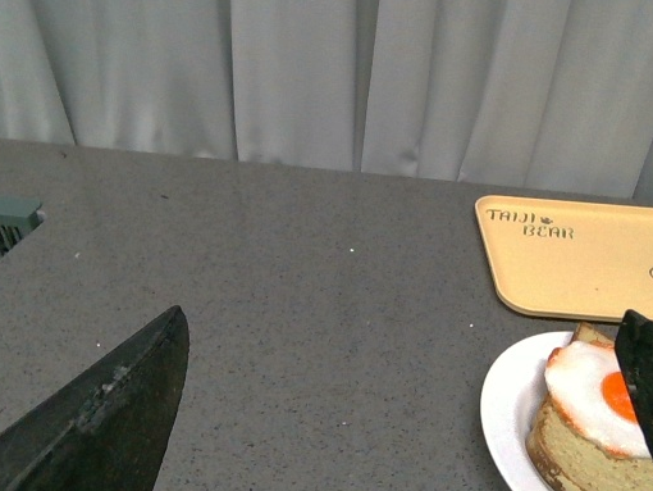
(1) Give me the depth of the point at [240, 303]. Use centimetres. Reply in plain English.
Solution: The distance from the camera to the point at [240, 303] is 50.8 centimetres.
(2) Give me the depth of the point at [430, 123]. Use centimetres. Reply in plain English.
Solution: In camera coordinates, the point at [430, 123] has a depth of 68.4 centimetres.
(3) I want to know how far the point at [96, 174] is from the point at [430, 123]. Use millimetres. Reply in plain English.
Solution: The direct distance between the point at [96, 174] and the point at [430, 123] works out to 467 millimetres.
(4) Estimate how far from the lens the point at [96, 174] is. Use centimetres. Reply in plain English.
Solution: The point at [96, 174] is at a depth of 72.0 centimetres.
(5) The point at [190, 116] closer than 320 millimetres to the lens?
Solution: no
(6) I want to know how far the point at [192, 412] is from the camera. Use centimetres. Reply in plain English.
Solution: The range from the camera to the point at [192, 412] is 40.1 centimetres.
